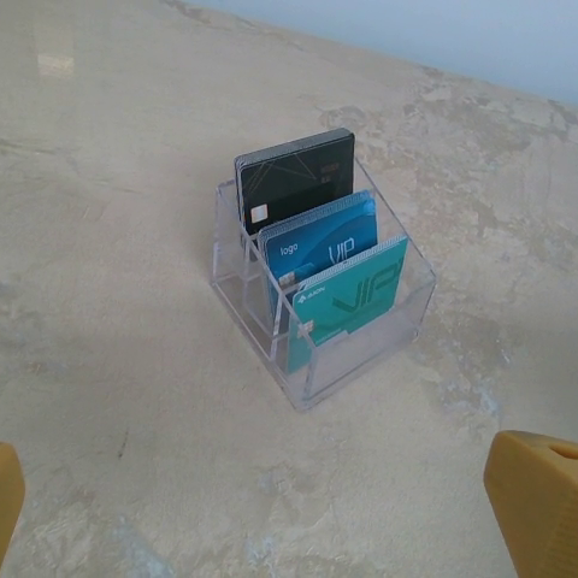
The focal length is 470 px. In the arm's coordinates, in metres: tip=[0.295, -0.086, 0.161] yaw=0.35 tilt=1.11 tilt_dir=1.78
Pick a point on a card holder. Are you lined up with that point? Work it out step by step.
Card holder: at (242, 279)
Going straight down, the gripper lands at: (157, 548)
Gap right in the image: about 0.028 m
Gap up in the image: about 0.131 m
Image right, in the arm's axes = (cos(yaw), sin(yaw)) = (cos(0.35), sin(0.35)) = (0.939, 0.343)
Image up, in the arm's axes = (-sin(yaw), cos(yaw)) = (-0.343, 0.939)
Move = gap right * image right + gap up * image up = 0.028 * (0.939, 0.343) + 0.131 * (-0.343, 0.939) = (-0.019, 0.133) m
Target = tip + move = (0.295, -0.086) + (-0.019, 0.133) = (0.276, 0.047) m
Length of the move = sqrt((-0.019)^2 + 0.133^2) = 0.134 m
Lined up (within 0.02 m)? 0.134 >= 0.02, so no
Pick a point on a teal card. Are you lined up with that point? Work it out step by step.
Teal card: at (338, 300)
Going straight down, the gripper lands at: (157, 548)
Gap right in the image: about 0.082 m
Gap up in the image: about 0.121 m
Image right, in the arm's axes = (cos(yaw), sin(yaw)) = (cos(0.35), sin(0.35)) = (0.939, 0.343)
Image up, in the arm's axes = (-sin(yaw), cos(yaw)) = (-0.343, 0.939)
Move = gap right * image right + gap up * image up = 0.082 * (0.939, 0.343) + 0.121 * (-0.343, 0.939) = (0.035, 0.142) m
Target = tip + move = (0.295, -0.086) + (0.035, 0.142) = (0.330, 0.056) m
Length of the move = sqrt(0.035^2 + 0.142^2) = 0.146 m
Lined up (within 0.02 m)? 0.146 >= 0.02, so no
